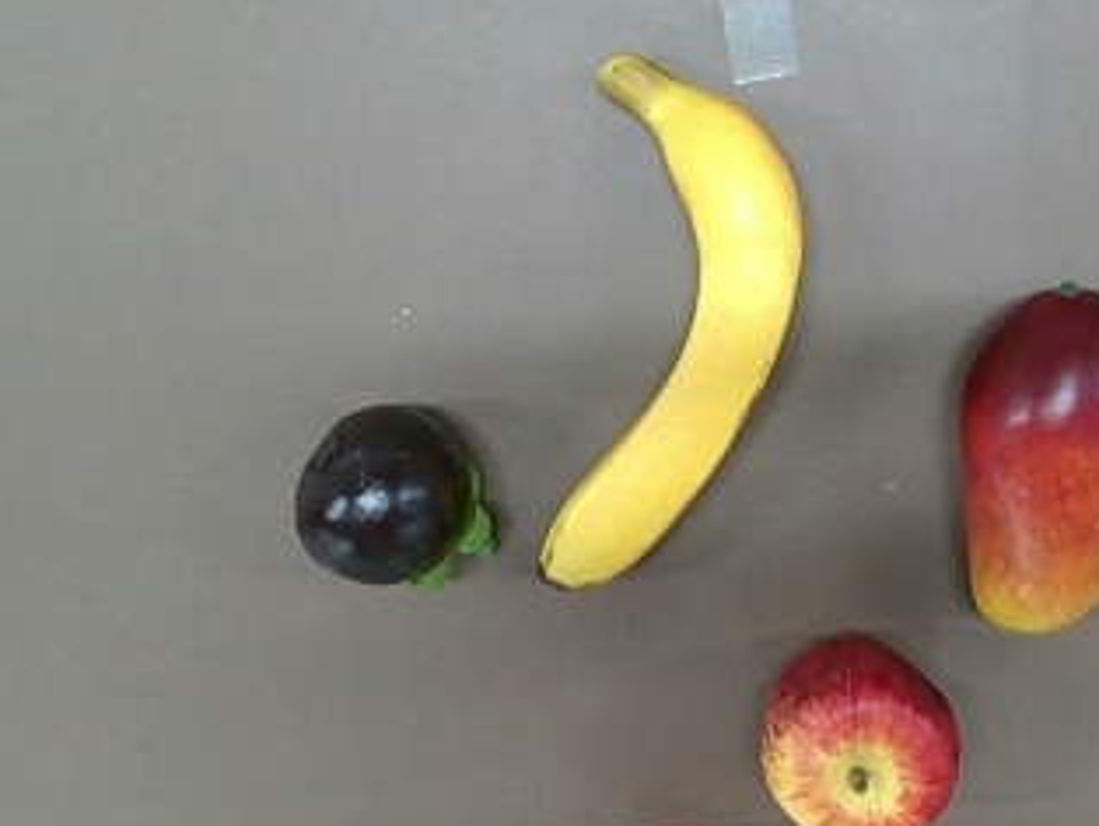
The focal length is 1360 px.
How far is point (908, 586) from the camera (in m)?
0.508
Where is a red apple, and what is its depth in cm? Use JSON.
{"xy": [859, 736], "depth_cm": 46.1}
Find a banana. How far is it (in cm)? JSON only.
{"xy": [729, 169], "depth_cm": 45.2}
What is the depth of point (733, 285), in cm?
45.5
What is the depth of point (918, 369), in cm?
49.3
